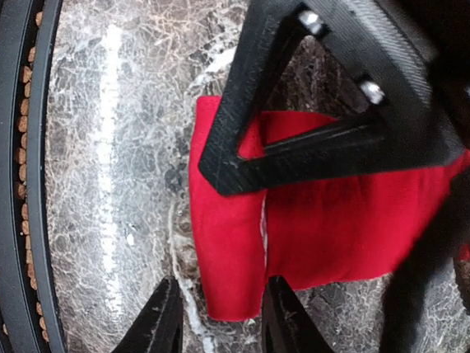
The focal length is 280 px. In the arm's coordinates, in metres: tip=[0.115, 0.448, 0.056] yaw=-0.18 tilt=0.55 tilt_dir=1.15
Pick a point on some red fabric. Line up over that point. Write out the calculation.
Red fabric: at (348, 228)
Going straight down, the gripper lands at: (214, 264)
Error right in the picture ≈ 0.062 m
Error up in the picture ≈ 0.009 m
Picture right, in the arm's axes = (cos(yaw), sin(yaw)) = (cos(-0.18), sin(-0.18)) = (0.984, -0.179)
Picture up, in the arm's axes = (-sin(yaw), cos(yaw)) = (0.179, 0.984)
Move = error right × picture right + error up × picture up = 0.062 × (0.984, -0.179) + 0.009 × (0.179, 0.984) = (0.063, -0.002) m
New position = tip + move = (0.115, 0.448) + (0.063, -0.002) = (0.178, 0.446) m
Distance to move = √(0.063² + (-0.002)²) = 0.063 m
Lined up before the move (within 0.02 m)? 0.063 ≥ 0.02, so no
